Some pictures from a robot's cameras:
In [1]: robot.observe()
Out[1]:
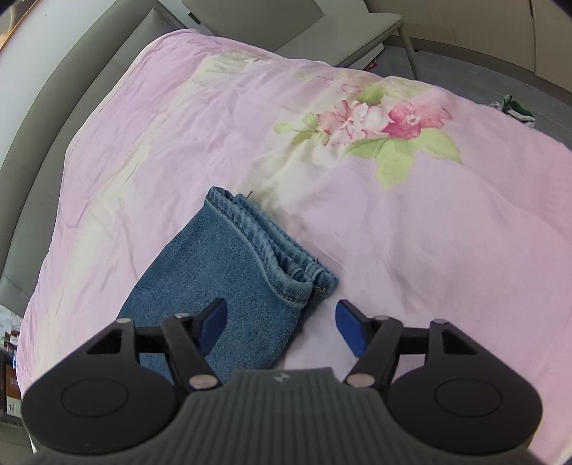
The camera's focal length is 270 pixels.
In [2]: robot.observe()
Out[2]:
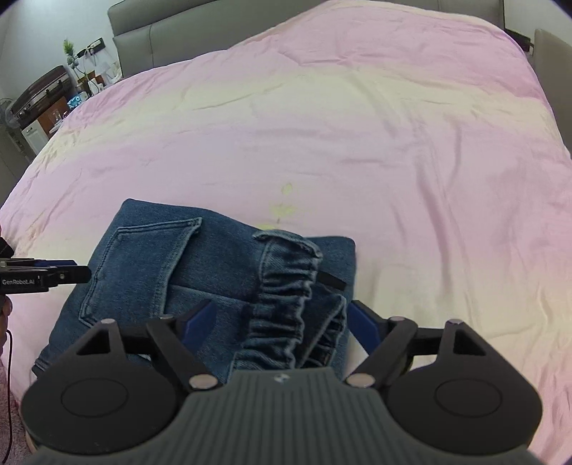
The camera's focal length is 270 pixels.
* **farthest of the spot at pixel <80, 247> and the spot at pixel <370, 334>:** the spot at pixel <80, 247>
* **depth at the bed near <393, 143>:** 31.1 cm
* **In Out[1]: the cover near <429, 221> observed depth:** 16.3 cm
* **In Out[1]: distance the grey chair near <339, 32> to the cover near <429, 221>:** 84.4 cm
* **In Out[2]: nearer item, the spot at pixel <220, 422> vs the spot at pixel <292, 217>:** the spot at pixel <220, 422>
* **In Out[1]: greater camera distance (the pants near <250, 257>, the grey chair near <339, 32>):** the grey chair
